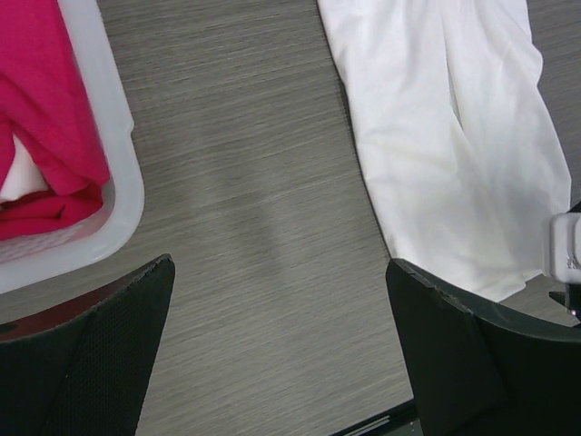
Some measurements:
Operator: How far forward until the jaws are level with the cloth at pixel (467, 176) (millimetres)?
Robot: 163 millimetres
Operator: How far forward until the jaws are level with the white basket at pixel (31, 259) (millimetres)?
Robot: 18 millimetres
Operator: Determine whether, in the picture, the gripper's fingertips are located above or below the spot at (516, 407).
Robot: Above
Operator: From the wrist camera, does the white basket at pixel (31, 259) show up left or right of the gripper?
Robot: Left
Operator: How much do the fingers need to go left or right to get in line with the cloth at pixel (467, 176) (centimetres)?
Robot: Right by 17.1 centimetres
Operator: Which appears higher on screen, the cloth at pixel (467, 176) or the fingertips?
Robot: The cloth at pixel (467, 176)
